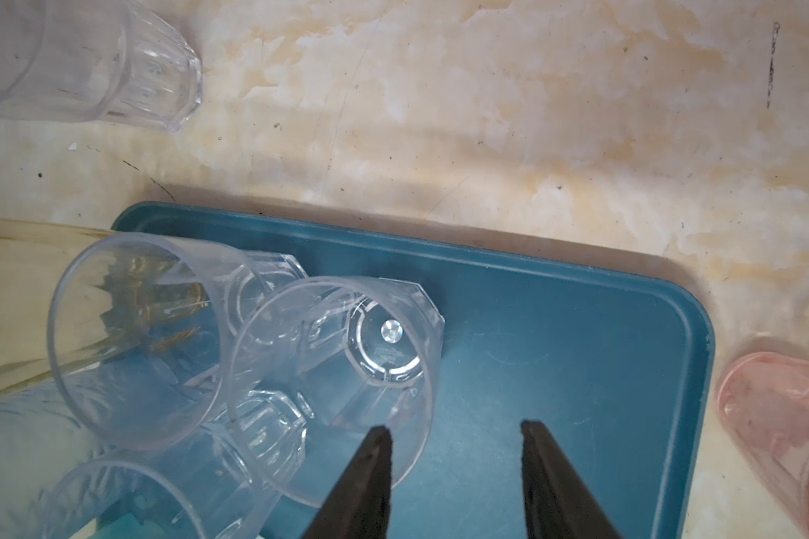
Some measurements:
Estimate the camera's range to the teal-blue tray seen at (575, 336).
8.5 in
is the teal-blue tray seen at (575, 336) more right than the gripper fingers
Yes
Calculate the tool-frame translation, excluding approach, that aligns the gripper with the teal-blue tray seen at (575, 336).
2.9 in right; 2.0 in down
